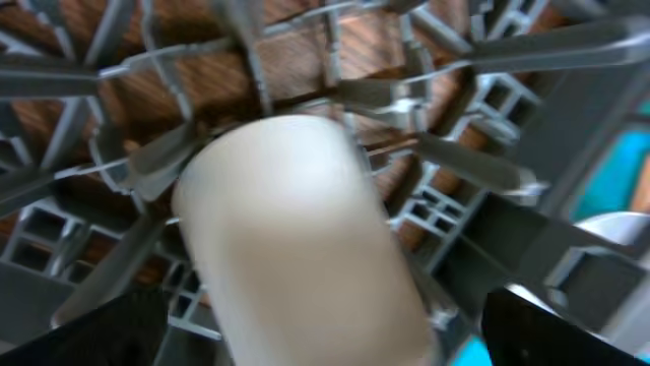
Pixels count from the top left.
Of the spot at pixel (x=119, y=281) and the small white cup at (x=295, y=244), nearest the camera position is the small white cup at (x=295, y=244).
The spot at pixel (x=483, y=275) is at a depth of 7 inches.
In camera coordinates, the spot at pixel (x=50, y=108) has a depth of 6 inches.
The z-distance from the camera to the spot at pixel (x=477, y=330) is 6 inches.
As the crow flies, the spot at pixel (x=36, y=85) to the small white cup at (x=295, y=244) is 4 inches.
The camera is separated from the spot at pixel (x=277, y=144) by 4 inches.
Measured from the camera, the spot at pixel (x=393, y=297) is 4 inches away.
The range from the camera to the spot at pixel (x=36, y=85) is 4 inches.
